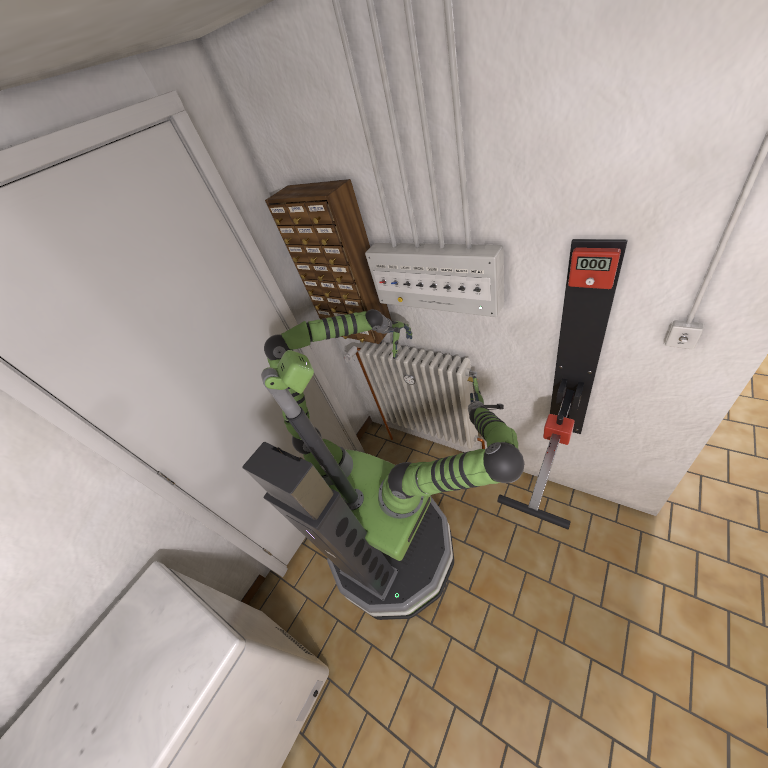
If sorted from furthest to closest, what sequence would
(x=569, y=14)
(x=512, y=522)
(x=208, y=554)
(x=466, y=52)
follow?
(x=512, y=522) → (x=208, y=554) → (x=466, y=52) → (x=569, y=14)

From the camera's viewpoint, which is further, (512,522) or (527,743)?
(512,522)

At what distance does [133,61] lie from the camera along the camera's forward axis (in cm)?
105.5

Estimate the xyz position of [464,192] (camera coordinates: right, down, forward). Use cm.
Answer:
(24.4, -58.0, 106.8)

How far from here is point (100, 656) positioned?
3.736 feet

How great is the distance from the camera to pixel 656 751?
1262mm

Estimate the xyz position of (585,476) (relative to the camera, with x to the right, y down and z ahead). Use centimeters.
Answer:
(104.3, 47.9, 182.3)

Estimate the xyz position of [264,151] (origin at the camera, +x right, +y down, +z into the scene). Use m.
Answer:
(-0.468, -0.911, 1.381)

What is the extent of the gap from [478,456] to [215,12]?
1.291m

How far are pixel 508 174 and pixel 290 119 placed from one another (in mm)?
786

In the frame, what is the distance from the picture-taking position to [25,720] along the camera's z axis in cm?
106.5

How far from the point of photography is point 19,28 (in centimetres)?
49.1

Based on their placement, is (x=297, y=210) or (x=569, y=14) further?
(x=297, y=210)

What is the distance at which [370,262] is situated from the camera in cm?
140.0

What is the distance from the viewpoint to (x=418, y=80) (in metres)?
0.922

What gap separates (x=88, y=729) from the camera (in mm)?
1008

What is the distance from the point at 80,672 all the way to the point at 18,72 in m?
1.631

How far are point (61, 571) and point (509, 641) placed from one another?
69.71 inches

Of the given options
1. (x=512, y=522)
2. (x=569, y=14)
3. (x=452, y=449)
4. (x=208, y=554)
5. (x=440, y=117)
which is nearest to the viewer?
(x=569, y=14)

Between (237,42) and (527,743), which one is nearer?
(237,42)

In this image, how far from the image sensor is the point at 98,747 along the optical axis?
3.191 feet

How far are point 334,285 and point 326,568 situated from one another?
155.0 cm

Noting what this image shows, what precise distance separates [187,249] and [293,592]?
178.6 cm
